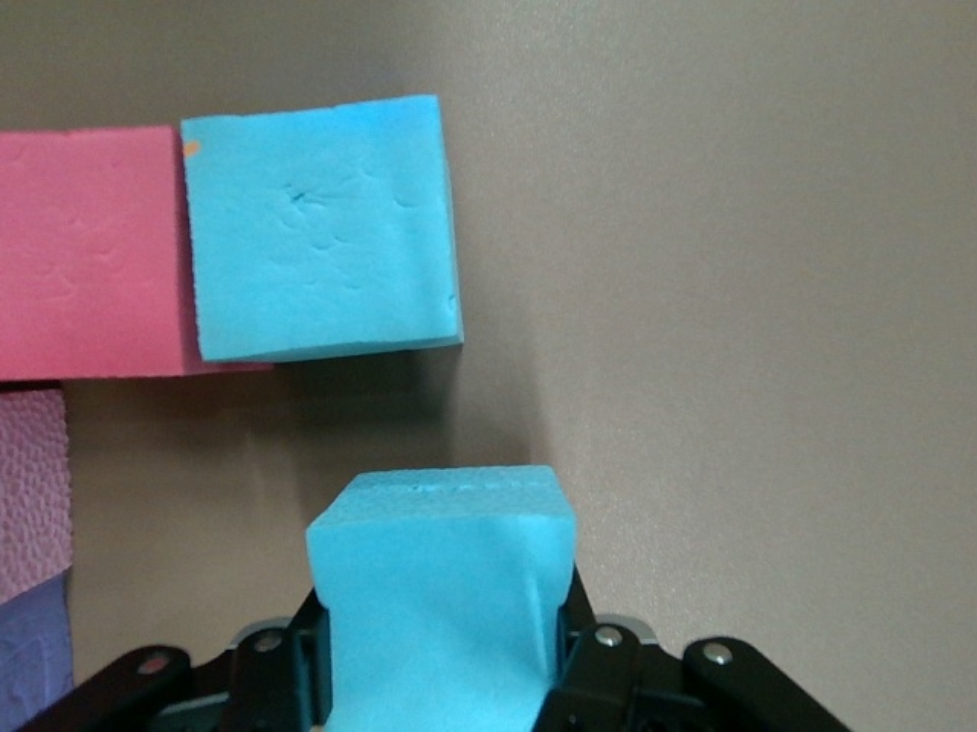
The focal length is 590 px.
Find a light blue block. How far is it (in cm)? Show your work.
Location: (324, 232)
Opposite edges: (193, 243), (451, 219)
Size in pixels = √((451 − 193)² + (243 − 219)²) = 259 px
Real size ≈ 6.1 cm
Distance = focal length × real size / size in pixels = 590 × 6.1 / 259 = 13.9 cm
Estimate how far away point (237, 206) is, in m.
0.139
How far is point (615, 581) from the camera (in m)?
0.200
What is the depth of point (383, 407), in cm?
19.8
